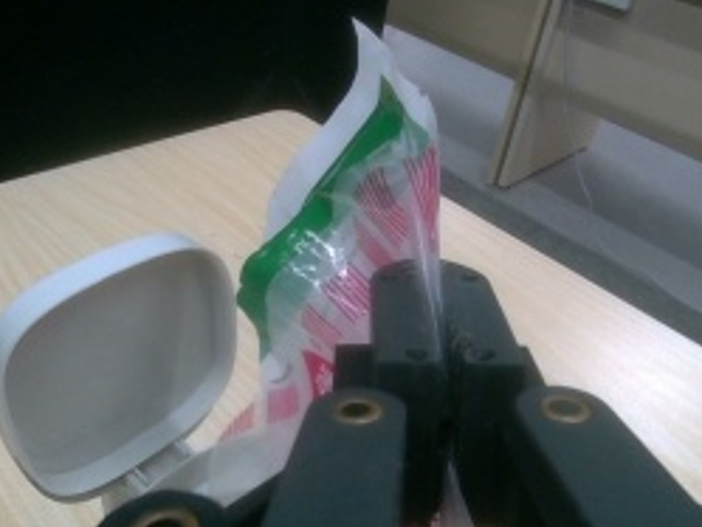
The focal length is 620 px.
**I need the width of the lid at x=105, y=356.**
A grasp on the lid at x=105, y=356 requires a jaw opening of about 0.077 meters.

